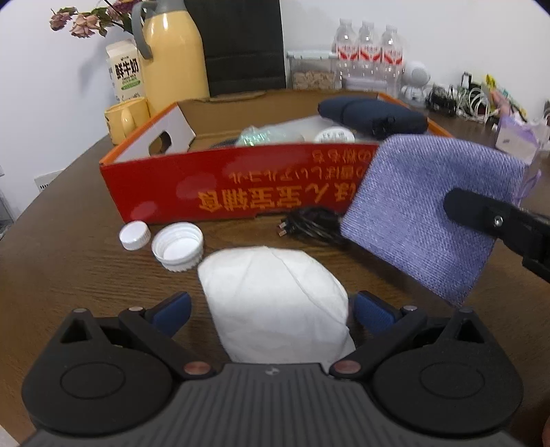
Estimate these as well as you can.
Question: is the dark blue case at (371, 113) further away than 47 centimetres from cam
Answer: no

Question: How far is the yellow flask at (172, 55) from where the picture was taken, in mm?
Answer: Somewhere near 385 millimetres.

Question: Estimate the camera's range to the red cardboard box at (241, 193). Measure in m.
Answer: 0.204 metres from the camera.

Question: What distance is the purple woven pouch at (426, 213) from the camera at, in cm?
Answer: The purple woven pouch at (426, 213) sits about 13.4 centimetres away.

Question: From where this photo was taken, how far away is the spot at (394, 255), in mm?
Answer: About 149 millimetres.

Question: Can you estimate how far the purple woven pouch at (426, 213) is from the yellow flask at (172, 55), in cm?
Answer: It comes to 50.2 centimetres.

